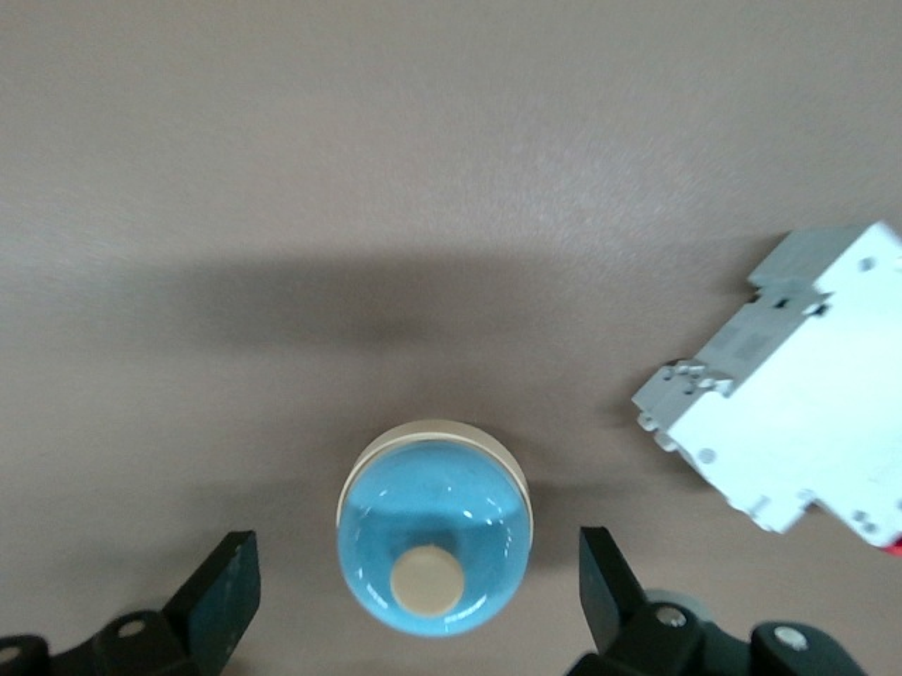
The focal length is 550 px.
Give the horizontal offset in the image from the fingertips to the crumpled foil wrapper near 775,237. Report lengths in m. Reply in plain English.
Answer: This image doesn't seem to have a crumpled foil wrapper in it.
